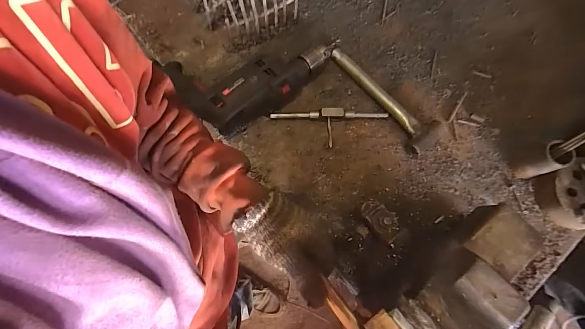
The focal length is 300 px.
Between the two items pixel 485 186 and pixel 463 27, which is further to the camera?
pixel 463 27

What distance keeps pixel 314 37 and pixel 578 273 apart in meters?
1.340

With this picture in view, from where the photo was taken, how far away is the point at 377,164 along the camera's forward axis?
0.515 m

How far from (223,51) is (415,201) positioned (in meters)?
0.443

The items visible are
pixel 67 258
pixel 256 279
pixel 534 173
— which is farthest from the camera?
pixel 256 279

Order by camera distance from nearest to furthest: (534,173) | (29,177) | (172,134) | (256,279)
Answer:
(29,177) → (172,134) → (534,173) → (256,279)

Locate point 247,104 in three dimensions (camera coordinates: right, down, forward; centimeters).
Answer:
(-7.2, -9.6, 47.5)

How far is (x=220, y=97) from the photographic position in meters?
0.476

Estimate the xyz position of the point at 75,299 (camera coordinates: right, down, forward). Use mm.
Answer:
(-124, 77, 168)

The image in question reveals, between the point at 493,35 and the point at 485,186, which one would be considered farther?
the point at 493,35

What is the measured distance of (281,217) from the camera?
1.164 feet

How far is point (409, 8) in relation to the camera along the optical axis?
1.929 ft

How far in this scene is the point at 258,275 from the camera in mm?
1245

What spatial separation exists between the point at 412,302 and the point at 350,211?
226mm

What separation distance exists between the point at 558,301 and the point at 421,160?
1.124 meters

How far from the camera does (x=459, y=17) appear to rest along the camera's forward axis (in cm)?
57.6

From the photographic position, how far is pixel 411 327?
0.258m

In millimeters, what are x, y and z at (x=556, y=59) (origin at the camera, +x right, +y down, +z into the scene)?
(501, -200, 560)

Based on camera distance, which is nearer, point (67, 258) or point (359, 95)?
point (67, 258)

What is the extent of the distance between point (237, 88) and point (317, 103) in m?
0.154

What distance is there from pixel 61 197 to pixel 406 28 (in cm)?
61.6

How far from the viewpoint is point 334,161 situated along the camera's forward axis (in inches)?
20.31

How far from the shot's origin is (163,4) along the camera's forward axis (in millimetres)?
567
